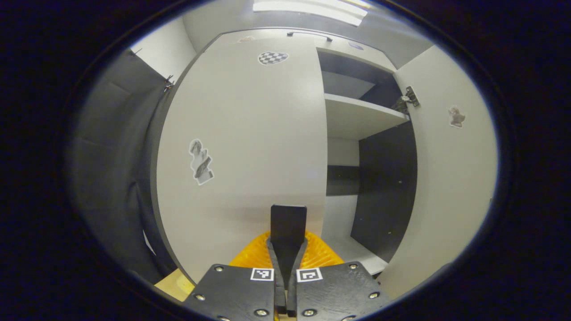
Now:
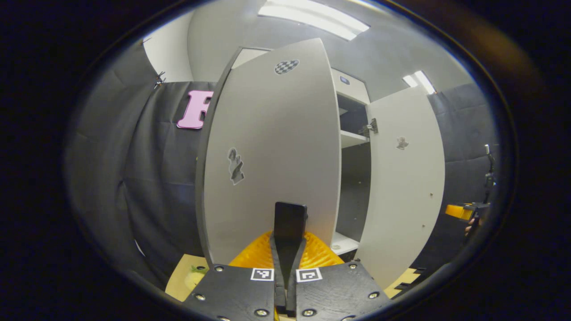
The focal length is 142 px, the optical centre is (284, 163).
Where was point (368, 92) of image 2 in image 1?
[390, 58]
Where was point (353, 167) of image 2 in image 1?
[390, 160]
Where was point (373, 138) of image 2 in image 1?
[415, 114]
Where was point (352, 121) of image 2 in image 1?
[381, 96]
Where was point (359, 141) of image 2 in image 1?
[398, 120]
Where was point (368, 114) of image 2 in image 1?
[399, 83]
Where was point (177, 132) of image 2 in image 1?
hidden
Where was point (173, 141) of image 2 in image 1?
hidden
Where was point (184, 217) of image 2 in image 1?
hidden
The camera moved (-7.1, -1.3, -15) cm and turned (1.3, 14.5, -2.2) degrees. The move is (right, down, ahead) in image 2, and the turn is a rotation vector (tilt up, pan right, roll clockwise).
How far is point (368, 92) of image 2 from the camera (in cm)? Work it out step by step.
Same point in image 1: (390, 58)
Lens distortion: too large to triangulate
Estimated depth ≈ 46.2 cm
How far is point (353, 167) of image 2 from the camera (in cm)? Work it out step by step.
Same point in image 1: (390, 160)
Lens distortion: too large to triangulate
Estimated depth ≈ 54.0 cm
